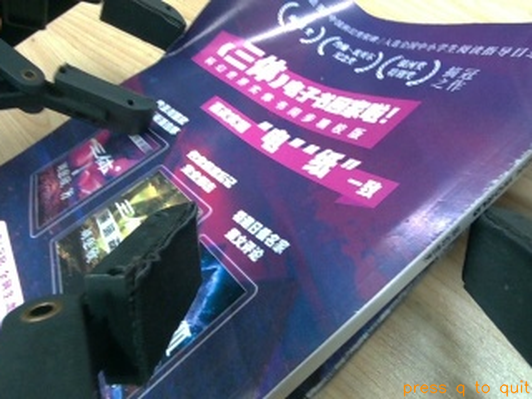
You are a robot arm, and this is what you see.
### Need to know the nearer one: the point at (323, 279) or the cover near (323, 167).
The point at (323, 279)

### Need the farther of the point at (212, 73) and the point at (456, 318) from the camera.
The point at (212, 73)

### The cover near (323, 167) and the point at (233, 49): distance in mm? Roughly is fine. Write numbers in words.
One hundred six millimetres

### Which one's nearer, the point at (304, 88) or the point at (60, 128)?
The point at (304, 88)

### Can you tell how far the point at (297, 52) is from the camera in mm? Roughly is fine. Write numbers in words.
One hundred seventy-nine millimetres

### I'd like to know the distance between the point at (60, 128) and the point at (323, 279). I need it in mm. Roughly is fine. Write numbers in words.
One hundred seventy-eight millimetres

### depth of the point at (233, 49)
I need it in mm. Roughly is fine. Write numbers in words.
One hundred ninety-four millimetres

